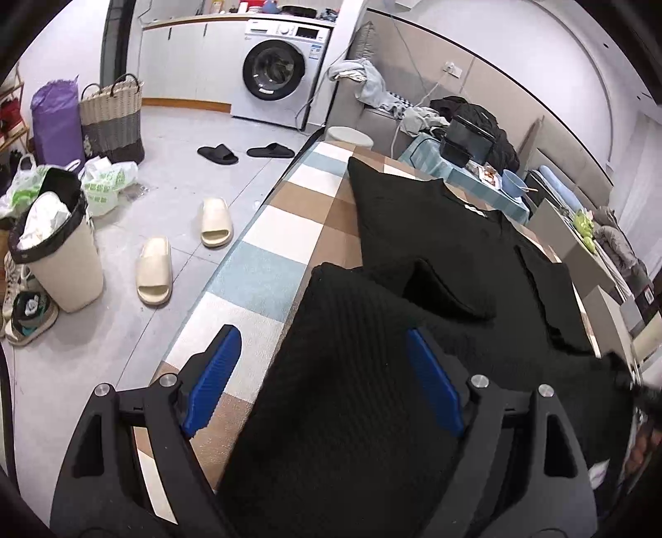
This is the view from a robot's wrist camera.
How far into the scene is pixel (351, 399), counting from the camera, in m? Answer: about 0.157 meters
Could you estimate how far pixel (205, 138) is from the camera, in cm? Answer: about 160.0 centimeters
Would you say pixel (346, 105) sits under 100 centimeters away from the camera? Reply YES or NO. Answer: NO
